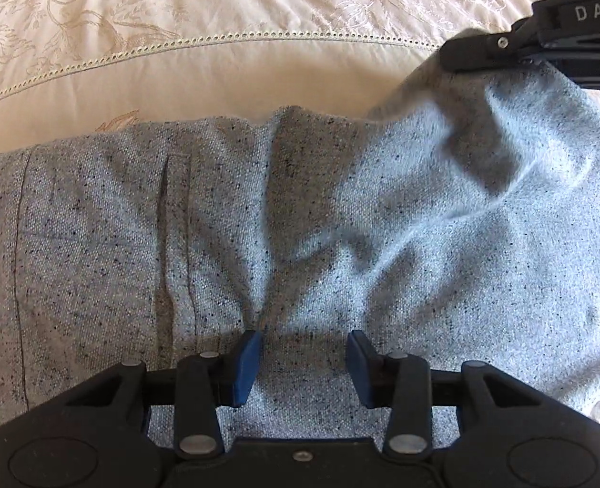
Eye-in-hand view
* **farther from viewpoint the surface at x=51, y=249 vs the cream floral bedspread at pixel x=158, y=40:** the cream floral bedspread at pixel x=158, y=40
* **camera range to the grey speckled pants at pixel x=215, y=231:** 12.9 cm
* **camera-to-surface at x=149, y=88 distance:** 17.7 cm
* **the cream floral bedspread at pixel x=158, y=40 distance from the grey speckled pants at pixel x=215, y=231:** 14.7 cm
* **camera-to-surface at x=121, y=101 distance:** 17.3 cm
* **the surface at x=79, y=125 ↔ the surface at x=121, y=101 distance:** 2.8 cm
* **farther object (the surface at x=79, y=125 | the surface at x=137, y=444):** the surface at x=79, y=125
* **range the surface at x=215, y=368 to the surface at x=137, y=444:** 3.9 cm
